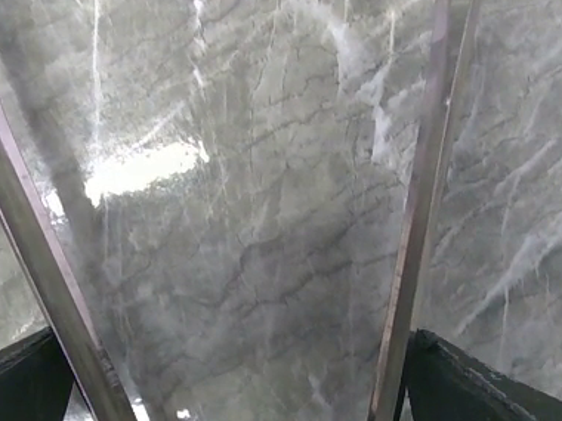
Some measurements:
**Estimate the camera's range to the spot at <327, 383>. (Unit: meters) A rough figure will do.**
I'd say 0.15 m.

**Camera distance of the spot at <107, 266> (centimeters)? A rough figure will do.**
Depth: 15 cm.

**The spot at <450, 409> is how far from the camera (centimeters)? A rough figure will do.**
Around 11 cm.

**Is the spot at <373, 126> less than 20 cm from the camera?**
yep

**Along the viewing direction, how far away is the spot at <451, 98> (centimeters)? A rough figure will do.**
It's roughly 15 cm from the lens.

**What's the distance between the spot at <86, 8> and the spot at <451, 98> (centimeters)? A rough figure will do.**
About 9 cm, straight-line.

